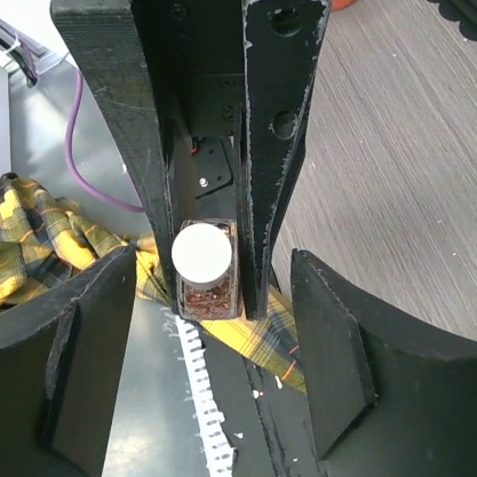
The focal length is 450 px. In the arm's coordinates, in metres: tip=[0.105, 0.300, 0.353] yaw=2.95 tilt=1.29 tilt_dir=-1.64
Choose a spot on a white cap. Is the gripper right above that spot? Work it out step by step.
White cap: at (200, 248)
Where the gripper would land: (230, 268)
Offset right in the picture ≈ 0.012 m (as if seen from straight overhead; perspective puts the point's pixel left of the landing spot)
Offset up in the picture ≈ -0.008 m (as if seen from straight overhead; perspective puts the point's pixel above the landing spot)
Picture right, in the arm's axes = (cos(yaw), sin(yaw)) = (cos(2.95), sin(2.95)) = (-0.982, 0.190)
Picture up, in the arm's axes = (-sin(yaw), cos(yaw)) = (-0.190, -0.982)
Move = offset right * picture right + offset up * picture up = 0.012 * (-0.982, 0.190) + (-0.008) * (-0.190, -0.982) = (-0.010, 0.010) m
Goal = tip + move = (0.105, 0.300) + (-0.010, 0.010) = (0.095, 0.310) m
Distance to move = sqrt((-0.010)^2 + 0.010^2) = 0.014 m
Lined up (within 0.02 m)? 0.014 < 0.02, so yes
